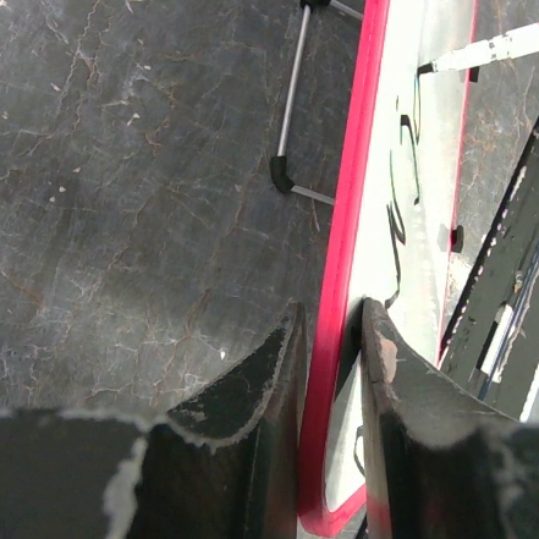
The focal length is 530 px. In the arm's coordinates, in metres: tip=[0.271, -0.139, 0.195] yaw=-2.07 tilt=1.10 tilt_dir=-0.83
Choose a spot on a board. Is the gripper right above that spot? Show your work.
Board: at (370, 232)
Where the gripper would land: (158, 314)
Error right in the image ~ 0.006 m
Error up in the image ~ 0.021 m
Image right, in the arm's axes = (cos(yaw), sin(yaw)) = (cos(-2.07), sin(-2.07)) = (-0.479, -0.878)
Image up, in the arm's axes = (-sin(yaw), cos(yaw)) = (0.878, -0.479)
Move = error right * image right + error up * image up = 0.006 * (-0.479, -0.878) + 0.021 * (0.878, -0.479) = (0.016, -0.015) m
Target = tip + move = (0.271, -0.139) + (0.016, -0.015) = (0.287, -0.154) m
Length of the move = sqrt(0.016**2 + (-0.015)**2) = 0.022 m
Lined up (within 0.02 m)? 0.022 >= 0.02, so no
